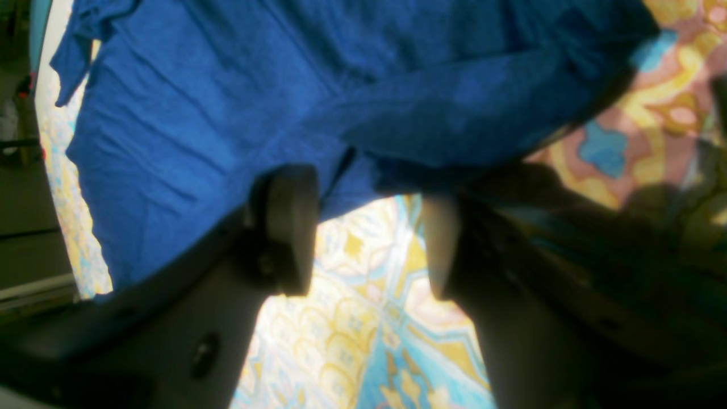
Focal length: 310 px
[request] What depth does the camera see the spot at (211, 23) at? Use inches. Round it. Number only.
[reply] 9
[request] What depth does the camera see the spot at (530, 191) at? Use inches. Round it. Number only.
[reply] 5
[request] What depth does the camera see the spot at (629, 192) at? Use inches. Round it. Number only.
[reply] 4
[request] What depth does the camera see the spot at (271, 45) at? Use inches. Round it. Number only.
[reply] 8
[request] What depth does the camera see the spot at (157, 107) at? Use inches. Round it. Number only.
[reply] 12
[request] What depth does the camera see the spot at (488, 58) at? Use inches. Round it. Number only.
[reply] 5
